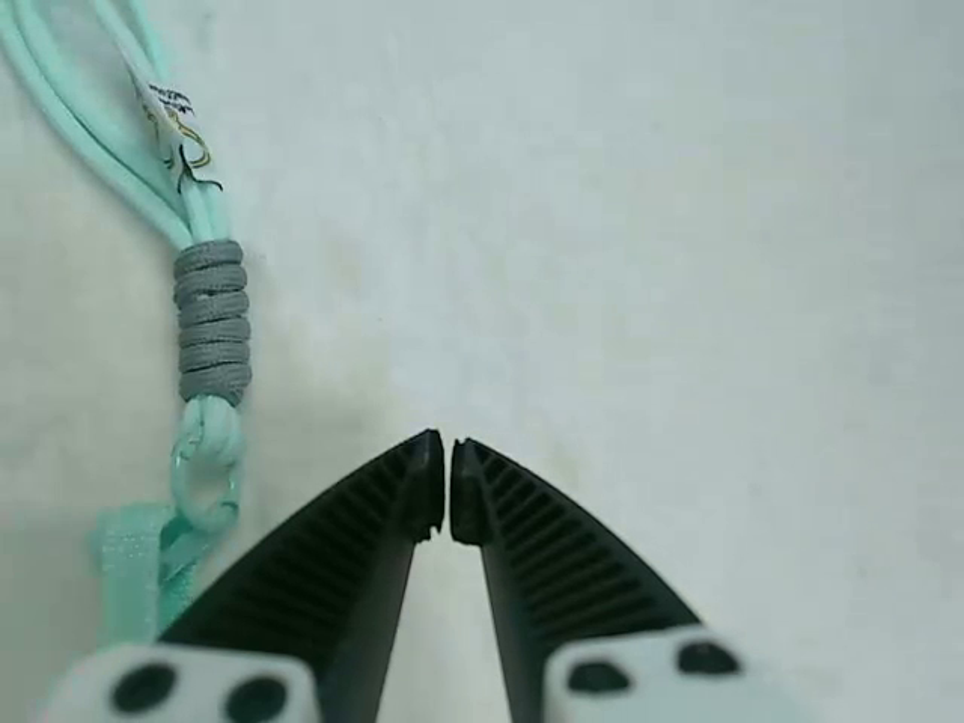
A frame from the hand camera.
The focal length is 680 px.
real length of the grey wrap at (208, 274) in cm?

approx. 3.8 cm

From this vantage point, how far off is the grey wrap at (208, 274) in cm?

approx. 16.9 cm

